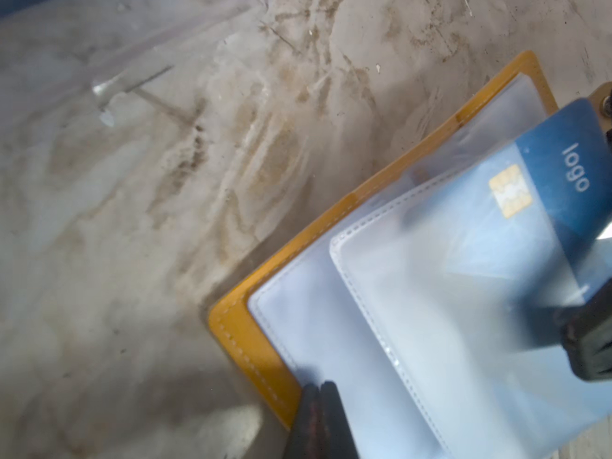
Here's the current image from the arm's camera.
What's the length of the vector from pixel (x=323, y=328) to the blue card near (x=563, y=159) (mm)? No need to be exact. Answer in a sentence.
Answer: The vector from pixel (x=323, y=328) to the blue card near (x=563, y=159) has a length of 79 millimetres.
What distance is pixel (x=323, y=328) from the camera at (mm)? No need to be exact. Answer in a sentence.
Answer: The camera is separated from pixel (x=323, y=328) by 97 millimetres.
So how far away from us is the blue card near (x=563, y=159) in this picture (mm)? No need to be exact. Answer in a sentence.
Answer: By my estimate, the blue card near (x=563, y=159) is 79 millimetres from the camera.
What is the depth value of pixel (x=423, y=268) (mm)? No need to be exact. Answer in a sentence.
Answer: Pixel (x=423, y=268) sits 86 millimetres from the camera.
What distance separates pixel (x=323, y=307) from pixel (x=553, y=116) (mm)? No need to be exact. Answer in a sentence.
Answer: The segment joining pixel (x=323, y=307) and pixel (x=553, y=116) has a length of 80 millimetres.
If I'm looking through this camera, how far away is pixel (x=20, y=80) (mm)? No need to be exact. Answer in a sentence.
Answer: From the lens, pixel (x=20, y=80) is about 79 millimetres away.
